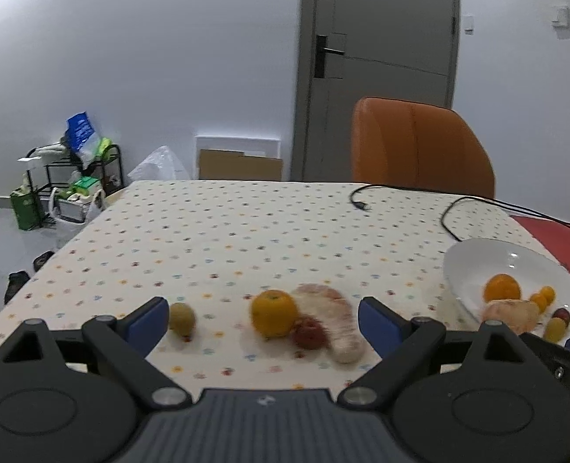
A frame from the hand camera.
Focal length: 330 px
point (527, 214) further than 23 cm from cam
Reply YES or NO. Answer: YES
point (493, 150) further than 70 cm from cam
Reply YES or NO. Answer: YES
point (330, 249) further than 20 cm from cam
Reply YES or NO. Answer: YES
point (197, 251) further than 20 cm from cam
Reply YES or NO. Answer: YES
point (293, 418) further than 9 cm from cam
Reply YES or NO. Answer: NO
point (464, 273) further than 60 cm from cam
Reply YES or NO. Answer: NO
